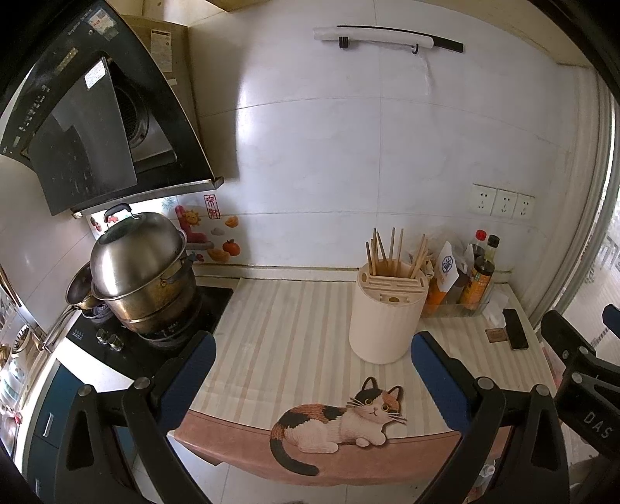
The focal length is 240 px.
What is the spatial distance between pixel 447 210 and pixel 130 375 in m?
0.978

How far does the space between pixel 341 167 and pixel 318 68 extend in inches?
9.64

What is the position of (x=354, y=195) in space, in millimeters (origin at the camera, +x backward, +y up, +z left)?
(-570, 168, -108)

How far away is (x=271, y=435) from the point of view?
37.8 centimetres

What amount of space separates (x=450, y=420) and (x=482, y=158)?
0.626 meters

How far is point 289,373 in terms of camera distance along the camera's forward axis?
1.621 feet

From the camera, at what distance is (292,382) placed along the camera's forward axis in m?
0.478

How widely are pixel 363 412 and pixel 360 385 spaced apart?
0.219 ft

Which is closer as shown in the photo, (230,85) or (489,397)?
(489,397)

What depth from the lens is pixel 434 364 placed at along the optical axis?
0.284 feet

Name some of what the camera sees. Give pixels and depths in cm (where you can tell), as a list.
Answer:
- striped counter mat [286,330]: 59.6 cm
- phone [515,333]
- cream round utensil holder [386,316]: 39.9 cm
- steel steamer pot [143,271]: 41.4 cm
- black range hood [88,116]

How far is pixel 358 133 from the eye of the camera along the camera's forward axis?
1.546 ft

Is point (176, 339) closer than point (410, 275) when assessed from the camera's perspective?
No

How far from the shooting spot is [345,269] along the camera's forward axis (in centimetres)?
71.2

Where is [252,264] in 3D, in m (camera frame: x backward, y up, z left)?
(-0.753, -0.005, 0.192)

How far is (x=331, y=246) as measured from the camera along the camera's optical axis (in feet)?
2.211

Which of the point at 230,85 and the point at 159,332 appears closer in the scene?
the point at 230,85

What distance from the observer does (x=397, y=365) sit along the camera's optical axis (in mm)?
491
